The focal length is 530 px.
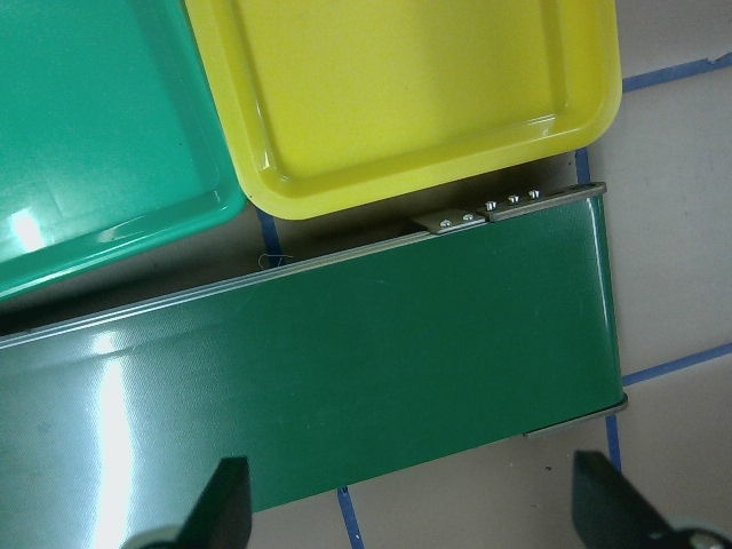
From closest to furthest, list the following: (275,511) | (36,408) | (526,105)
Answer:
(36,408) < (526,105) < (275,511)

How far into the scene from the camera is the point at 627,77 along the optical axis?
1.263 feet

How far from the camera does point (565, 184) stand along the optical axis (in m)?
0.400

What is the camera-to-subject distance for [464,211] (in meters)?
0.359

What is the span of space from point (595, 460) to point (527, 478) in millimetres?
359

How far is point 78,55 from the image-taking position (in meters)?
0.326

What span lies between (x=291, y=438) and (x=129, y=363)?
10.8 cm

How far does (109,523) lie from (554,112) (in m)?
0.406

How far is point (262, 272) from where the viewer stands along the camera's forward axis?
0.330 metres

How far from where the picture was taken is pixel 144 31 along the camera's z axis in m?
0.328

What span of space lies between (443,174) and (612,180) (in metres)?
0.146

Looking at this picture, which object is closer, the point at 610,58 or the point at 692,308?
the point at 610,58

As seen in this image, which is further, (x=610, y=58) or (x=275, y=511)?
(x=275, y=511)

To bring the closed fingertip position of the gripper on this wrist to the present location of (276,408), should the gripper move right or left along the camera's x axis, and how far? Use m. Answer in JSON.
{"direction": "left", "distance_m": 0.071}

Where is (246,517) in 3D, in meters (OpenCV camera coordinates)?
(-0.034, 0.066, 0.141)

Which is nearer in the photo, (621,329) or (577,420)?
(577,420)

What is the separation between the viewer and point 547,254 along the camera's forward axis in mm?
335

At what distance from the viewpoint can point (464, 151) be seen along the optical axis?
0.361 meters

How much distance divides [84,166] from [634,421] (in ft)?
1.570

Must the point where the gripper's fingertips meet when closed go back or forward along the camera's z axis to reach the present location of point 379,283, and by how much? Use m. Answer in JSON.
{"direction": "forward", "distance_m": 0.163}

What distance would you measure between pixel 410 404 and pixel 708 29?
13.73 inches

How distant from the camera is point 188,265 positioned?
37.0 cm

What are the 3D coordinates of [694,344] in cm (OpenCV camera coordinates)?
(27.8, 6.4, 45.4)

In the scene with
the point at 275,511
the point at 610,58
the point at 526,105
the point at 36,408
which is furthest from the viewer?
the point at 275,511

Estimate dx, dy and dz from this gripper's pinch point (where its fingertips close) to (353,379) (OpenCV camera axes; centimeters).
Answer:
(-2.3, 0.8, 17.5)

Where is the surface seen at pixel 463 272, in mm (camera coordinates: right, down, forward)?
(57, 1, 329)

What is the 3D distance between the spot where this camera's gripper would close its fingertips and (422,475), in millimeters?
306
